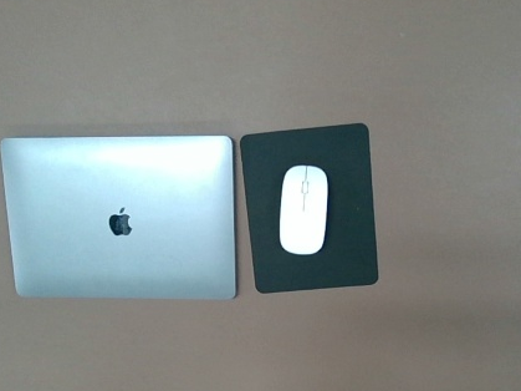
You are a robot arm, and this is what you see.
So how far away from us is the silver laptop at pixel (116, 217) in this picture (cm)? Estimated at 63.1 cm.
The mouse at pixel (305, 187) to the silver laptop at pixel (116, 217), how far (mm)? About 251 mm apart.
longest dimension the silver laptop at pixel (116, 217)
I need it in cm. 30.4 cm or so.
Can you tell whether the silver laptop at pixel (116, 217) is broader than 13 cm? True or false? true
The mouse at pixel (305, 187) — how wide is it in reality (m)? Just about 0.058 m.
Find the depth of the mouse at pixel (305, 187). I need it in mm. Approximately 608 mm.
